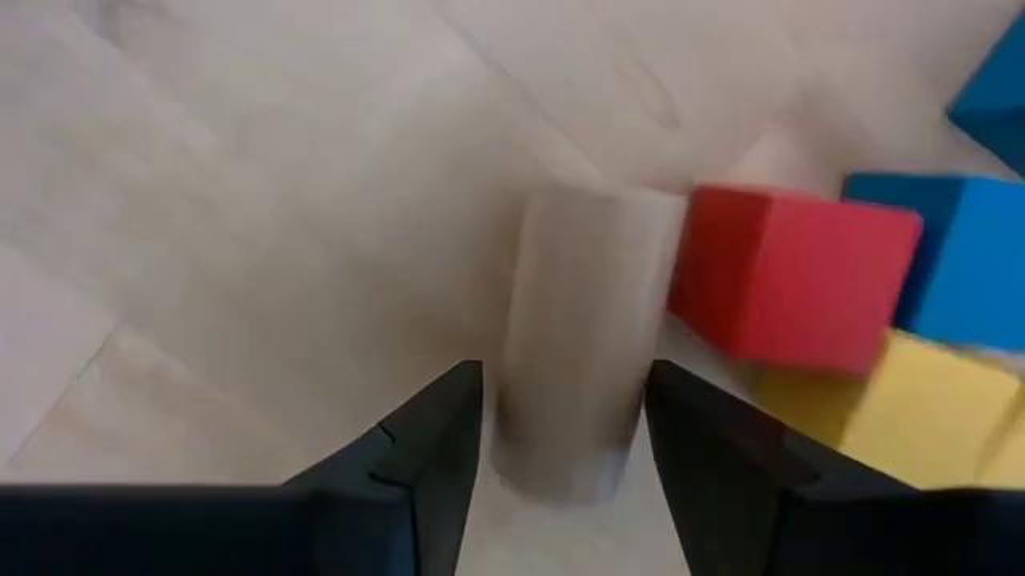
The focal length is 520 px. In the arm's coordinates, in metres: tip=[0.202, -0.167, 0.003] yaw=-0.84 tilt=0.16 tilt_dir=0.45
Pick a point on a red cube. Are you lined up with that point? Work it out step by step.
Red cube: pixel (795, 276)
Spot straight below the gripper: (563, 379)
Error right in the picture ≈ 0.037 m
Error up in the picture ≈ 0.025 m
Picture right, in the arm's axes = (cos(yaw), sin(yaw)) = (cos(-0.84), sin(-0.84)) = (0.667, -0.745)
Picture up, in the arm's axes = (-sin(yaw), cos(yaw)) = (0.745, 0.667)
Move = error right · picture right + error up · picture up = 0.037 · (0.667, -0.745) + 0.025 · (0.745, 0.667) = (0.043, -0.011) m
Target = tip + move = (0.202, -0.167) + (0.043, -0.011) = (0.245, -0.178) m
Distance to move = √(0.043² + (-0.011)²) = 0.044 m
Lined up (within 0.02 m)? 0.044 ≥ 0.02, so no
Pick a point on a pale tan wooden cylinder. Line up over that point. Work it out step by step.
Pale tan wooden cylinder: pixel (580, 327)
Spot straight below the gripper: (563, 379)
Error right in the picture ≈ 0.001 m
Error up in the picture ≈ 0.016 m
Picture right, in the arm's axes = (cos(yaw), sin(yaw)) = (cos(-0.84), sin(-0.84)) = (0.667, -0.745)
Picture up, in the arm's axes = (-sin(yaw), cos(yaw)) = (0.745, 0.667)
Move = error right · picture right + error up · picture up = 0.001 · (0.667, -0.745) + 0.016 · (0.745, 0.667) = (0.013, 0.010) m
Target = tip + move = (0.202, -0.167) + (0.013, 0.010) = (0.215, -0.157) m
Distance to move = √(0.013² + 0.010²) = 0.016 m
Lined up already (within 0.02 m)? 0.016 < 0.02, so yes
